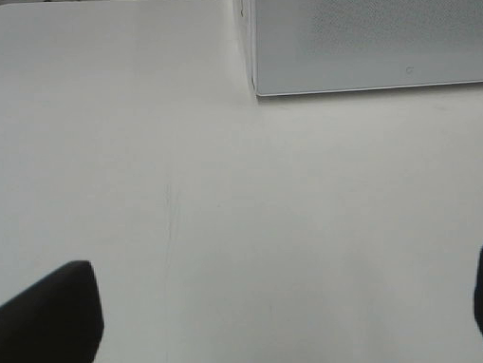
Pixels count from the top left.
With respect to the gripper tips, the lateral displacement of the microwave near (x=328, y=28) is 5 cm right.
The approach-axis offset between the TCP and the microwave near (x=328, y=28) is 40 cm.
